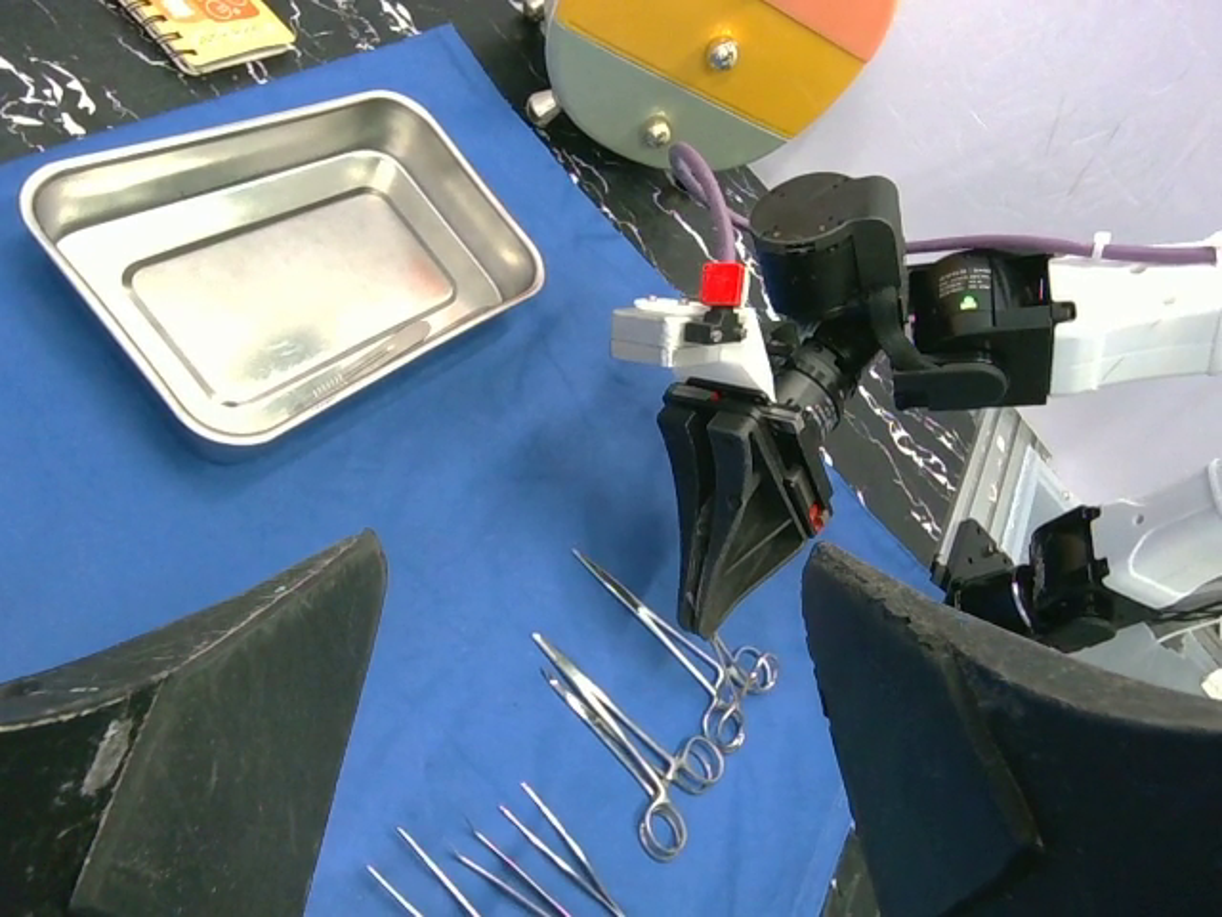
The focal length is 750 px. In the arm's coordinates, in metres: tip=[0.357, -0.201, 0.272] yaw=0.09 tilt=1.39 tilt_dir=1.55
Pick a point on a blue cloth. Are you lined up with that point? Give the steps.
Blue cloth: pixel (510, 449)
Going straight down, the gripper lands at: (300, 724)
Offset right in the image ≈ 0.090 m
Offset up in the image ≈ 0.167 m
Image right, in the arm's axes = (cos(yaw), sin(yaw)) = (cos(0.09), sin(0.09)) = (0.996, 0.090)
Image up, in the arm's axes = (-sin(yaw), cos(yaw)) = (-0.090, 0.996)
Move = offset right × image right + offset up × image up = 0.090 × (0.996, 0.090) + 0.167 × (-0.090, 0.996) = (0.075, 0.174) m
Goal = tip + move = (0.357, -0.201) + (0.075, 0.174) = (0.432, -0.027) m
Length of the move = √(0.075² + 0.174²) = 0.189 m
Lined up (within 0.02 m)? 0.189 ≥ 0.02, so no
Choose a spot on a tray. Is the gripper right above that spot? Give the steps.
Tray: pixel (270, 262)
Going straight down, the gripper lands at: (300, 724)
Offset right in the image ≈ -0.064 m
Offset up in the image ≈ 0.244 m
Image right, in the arm's axes = (cos(yaw), sin(yaw)) = (cos(0.09), sin(0.09)) = (0.996, 0.090)
Image up, in the arm's axes = (-sin(yaw), cos(yaw)) = (-0.090, 0.996)
Move = offset right × image right + offset up × image up = -0.064 × (0.996, 0.090) + 0.244 × (-0.090, 0.996) = (-0.086, 0.237) m
Goal = tip + move = (0.357, -0.201) + (-0.086, 0.237) = (0.271, 0.036) m
Length of the move = √((-0.086)² + 0.237²) = 0.252 m
Lined up (within 0.02 m)? 0.252 ≥ 0.02, so no
